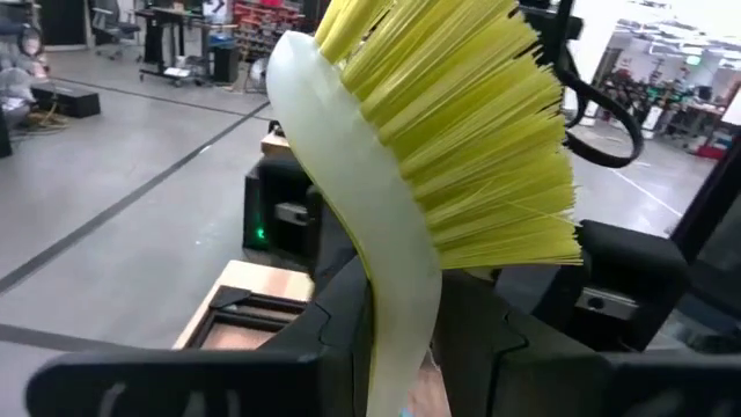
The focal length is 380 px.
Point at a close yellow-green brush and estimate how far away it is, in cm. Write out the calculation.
Position in the image: (423, 125)
Opposite edges: (338, 216), (560, 147)
Span in the image = √((560 − 338)² + (216 − 147)²) = 232 px
True span ≈ 5.2 cm
Distance from the camera = focal length × true span ÷ span in the image = 380 × 5.2 ÷ 232 = 8.5 cm
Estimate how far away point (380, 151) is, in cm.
8.4
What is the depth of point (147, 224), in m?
2.352
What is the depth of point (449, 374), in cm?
9.1
